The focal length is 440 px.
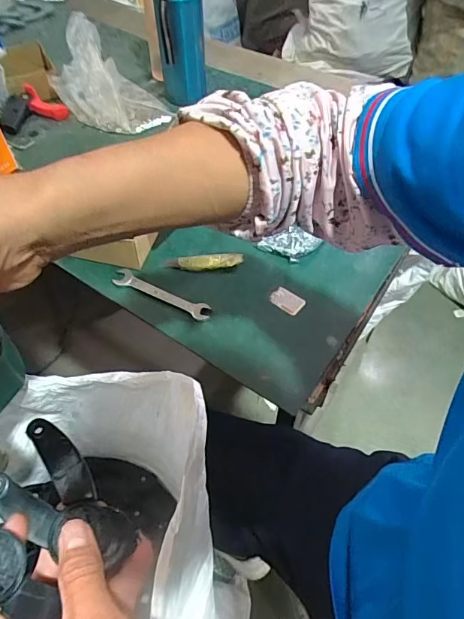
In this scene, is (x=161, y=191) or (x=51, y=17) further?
(x=51, y=17)

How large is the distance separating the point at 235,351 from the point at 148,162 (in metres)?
0.297

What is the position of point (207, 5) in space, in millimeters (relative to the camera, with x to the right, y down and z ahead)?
(-71, -878, 1291)

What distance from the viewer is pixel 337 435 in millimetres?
1140

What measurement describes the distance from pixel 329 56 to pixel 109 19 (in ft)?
2.429

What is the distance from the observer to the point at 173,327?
51.7 cm

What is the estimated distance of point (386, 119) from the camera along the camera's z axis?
0.250 meters

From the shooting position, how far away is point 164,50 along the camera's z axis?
664 mm

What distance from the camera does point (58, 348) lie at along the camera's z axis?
120.6 cm

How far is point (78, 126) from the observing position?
701 mm

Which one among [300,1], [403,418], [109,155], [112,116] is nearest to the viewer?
[109,155]

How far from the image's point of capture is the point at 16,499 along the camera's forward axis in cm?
24.7

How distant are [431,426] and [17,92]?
1123mm

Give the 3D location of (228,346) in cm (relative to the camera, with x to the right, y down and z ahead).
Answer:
(-0.4, 4.3, 50.5)

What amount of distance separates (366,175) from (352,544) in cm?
31.9

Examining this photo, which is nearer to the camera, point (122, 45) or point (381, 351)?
point (122, 45)

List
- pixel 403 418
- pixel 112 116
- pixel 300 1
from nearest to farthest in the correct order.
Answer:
pixel 112 116 → pixel 403 418 → pixel 300 1

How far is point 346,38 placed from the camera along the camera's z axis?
1.302 metres

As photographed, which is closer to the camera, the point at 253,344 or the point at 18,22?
the point at 253,344

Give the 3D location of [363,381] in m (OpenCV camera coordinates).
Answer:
(0.381, 0.209, 1.287)

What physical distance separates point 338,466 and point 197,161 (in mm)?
413

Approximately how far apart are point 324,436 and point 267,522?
674 mm

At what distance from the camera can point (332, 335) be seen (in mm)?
527
